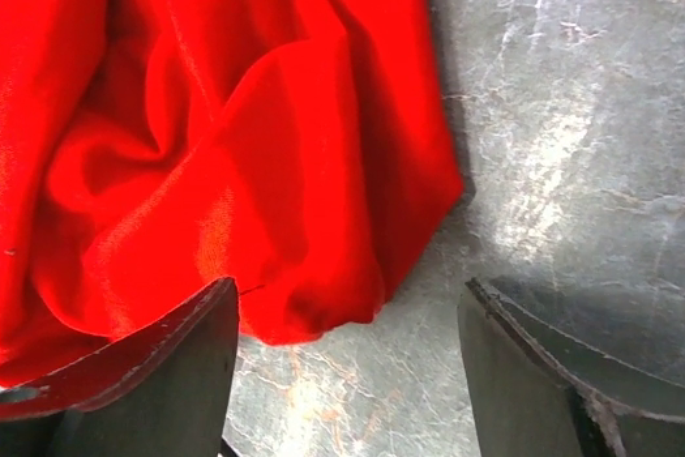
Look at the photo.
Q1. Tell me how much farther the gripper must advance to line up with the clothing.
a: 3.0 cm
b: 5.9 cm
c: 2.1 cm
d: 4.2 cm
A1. b

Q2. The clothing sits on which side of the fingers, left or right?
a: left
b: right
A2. a

